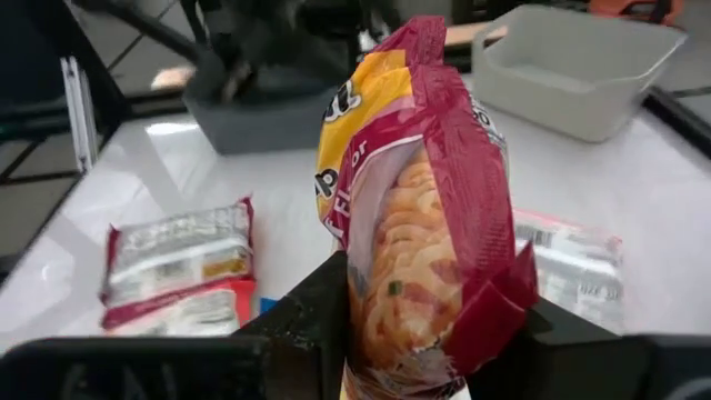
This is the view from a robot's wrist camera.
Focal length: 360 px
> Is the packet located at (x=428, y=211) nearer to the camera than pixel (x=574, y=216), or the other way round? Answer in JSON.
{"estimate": "packet located at (x=428, y=211)"}
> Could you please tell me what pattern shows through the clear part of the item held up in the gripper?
Wavy, curly noodle-like strands
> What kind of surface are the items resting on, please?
They are resting on a smooth, glossy white tabletop.
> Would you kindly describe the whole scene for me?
A dark gripper is holding up a maroon and yellow packet in the foreground. Other packages lie on the table behind it, along with a grey container on the left and a pale bin at the back right. The background is blurry, with a tiled floor partly visible.
